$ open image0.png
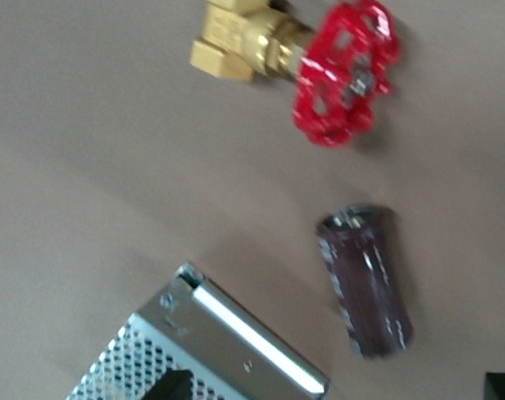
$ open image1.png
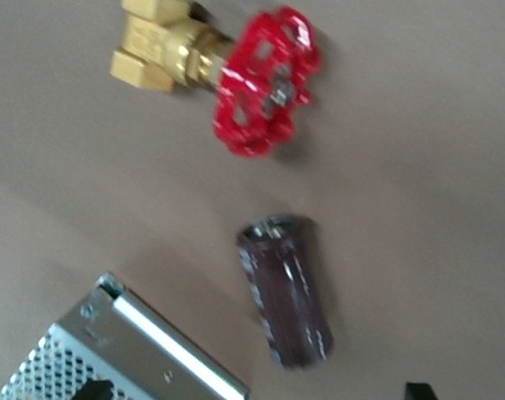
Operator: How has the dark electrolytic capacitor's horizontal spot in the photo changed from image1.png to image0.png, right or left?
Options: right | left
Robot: right
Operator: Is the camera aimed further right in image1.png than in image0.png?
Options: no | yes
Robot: yes
